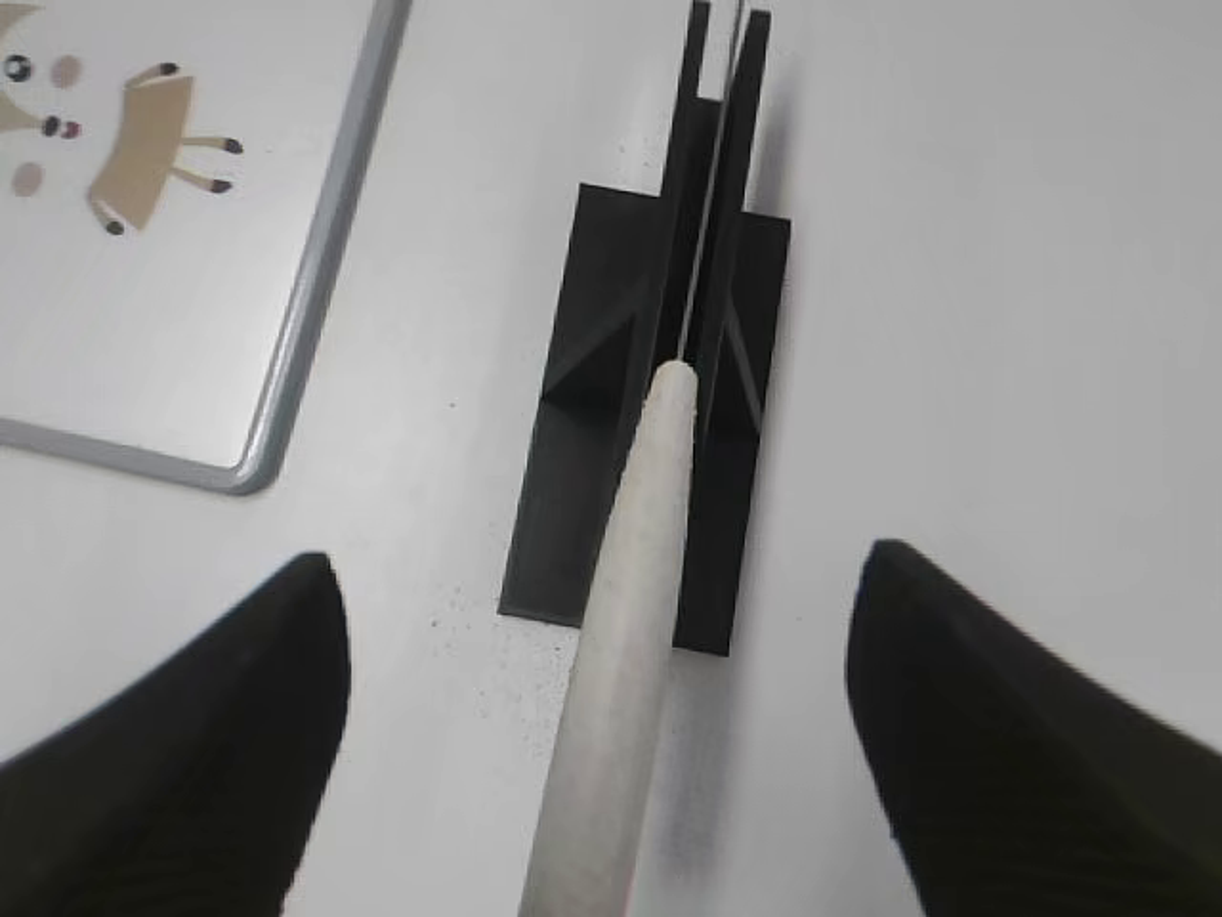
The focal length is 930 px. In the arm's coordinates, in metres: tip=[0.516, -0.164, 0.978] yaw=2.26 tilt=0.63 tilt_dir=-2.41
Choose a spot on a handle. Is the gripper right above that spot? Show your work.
Handle: at (631, 631)
Where the gripper would land: (610, 617)
Offset right in the picture ≈ 0.004 m
Offset up in the picture ≈ -0.002 m
Picture right, in the arm's axes = (cos(yaw), sin(yaw)) = (cos(2.26), sin(2.26)) = (-0.636, 0.772)
Picture up, in the arm's axes = (-sin(yaw), cos(yaw)) = (-0.772, -0.636)
Move = offset right × picture right + offset up × picture up = 0.004 × (-0.636, 0.772) + (-0.002) × (-0.772, -0.636) = (-0.001, 0.004) m
Target = tip + move = (0.516, -0.164) + (-0.001, 0.004) = (0.515, -0.160) m
Length of the move = √((-0.001)² + 0.004²) = 0.004 m
Lined up (within 0.02 m)? 0.004 < 0.02, so yes
